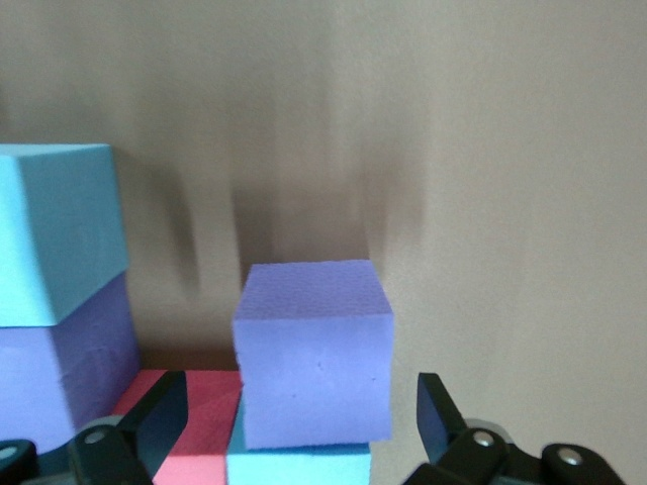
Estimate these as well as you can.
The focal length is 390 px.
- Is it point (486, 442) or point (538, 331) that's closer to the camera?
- Point (486, 442).
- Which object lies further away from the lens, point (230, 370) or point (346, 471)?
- Point (230, 370).
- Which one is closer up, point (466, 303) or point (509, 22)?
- Point (509, 22).
